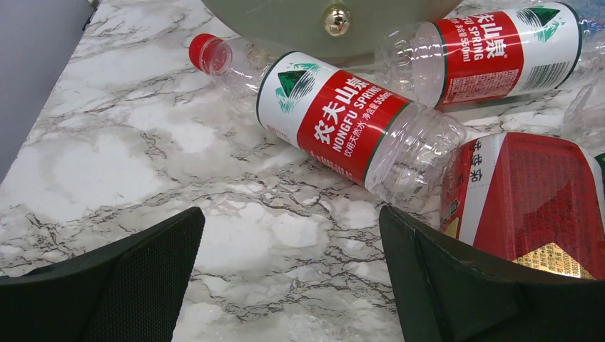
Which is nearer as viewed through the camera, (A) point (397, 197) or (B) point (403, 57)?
(A) point (397, 197)

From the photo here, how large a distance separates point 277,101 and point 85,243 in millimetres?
172

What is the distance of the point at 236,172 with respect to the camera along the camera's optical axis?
240 millimetres

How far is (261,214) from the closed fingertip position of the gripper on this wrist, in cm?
7.4

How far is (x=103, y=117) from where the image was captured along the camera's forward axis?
28.8 centimetres

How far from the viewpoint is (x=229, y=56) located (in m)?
0.263

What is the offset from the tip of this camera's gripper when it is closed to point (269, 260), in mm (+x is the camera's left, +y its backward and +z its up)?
(16, -52, -37)

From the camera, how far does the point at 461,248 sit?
0.093 m

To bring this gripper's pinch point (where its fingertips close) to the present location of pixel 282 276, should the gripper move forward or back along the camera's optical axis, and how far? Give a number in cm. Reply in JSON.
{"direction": "forward", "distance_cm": 4.6}

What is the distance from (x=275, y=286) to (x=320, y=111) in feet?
0.365

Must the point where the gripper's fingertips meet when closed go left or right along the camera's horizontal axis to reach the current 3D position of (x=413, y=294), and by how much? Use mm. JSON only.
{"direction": "right", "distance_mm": 45}

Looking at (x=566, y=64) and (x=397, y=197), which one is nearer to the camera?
(x=397, y=197)

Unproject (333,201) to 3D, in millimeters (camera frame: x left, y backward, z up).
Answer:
(-20, -219, -19)

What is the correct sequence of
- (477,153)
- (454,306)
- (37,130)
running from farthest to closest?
(37,130) > (477,153) > (454,306)

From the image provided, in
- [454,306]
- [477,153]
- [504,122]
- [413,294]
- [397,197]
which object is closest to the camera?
[454,306]

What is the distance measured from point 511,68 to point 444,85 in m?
0.045

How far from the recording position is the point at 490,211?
13.8 centimetres

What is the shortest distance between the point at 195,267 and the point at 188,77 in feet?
0.637

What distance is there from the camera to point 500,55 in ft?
0.666

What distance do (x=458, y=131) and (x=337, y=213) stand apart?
91mm

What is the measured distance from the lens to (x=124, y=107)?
292 mm

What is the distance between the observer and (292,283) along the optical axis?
192 mm

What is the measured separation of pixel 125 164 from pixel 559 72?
33.4 centimetres

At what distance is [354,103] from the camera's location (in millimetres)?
181

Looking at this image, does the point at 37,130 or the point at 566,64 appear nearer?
the point at 566,64

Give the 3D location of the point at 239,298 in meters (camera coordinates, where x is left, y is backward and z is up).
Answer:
(0.041, -0.190, -0.076)

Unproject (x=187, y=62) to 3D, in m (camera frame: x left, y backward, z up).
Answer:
(0.122, -0.319, 0.117)
